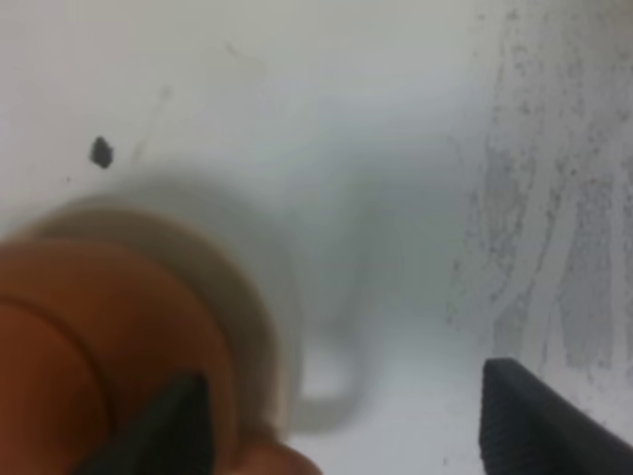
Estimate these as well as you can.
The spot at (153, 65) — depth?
19.3 centimeters
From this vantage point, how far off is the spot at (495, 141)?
18.1 centimeters
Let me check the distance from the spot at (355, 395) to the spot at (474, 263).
5.3 centimeters
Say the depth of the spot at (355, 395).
18.0 centimeters
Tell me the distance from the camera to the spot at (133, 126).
19.2 centimeters
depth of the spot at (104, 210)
19.1 centimeters
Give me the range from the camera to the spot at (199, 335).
16.6 centimeters
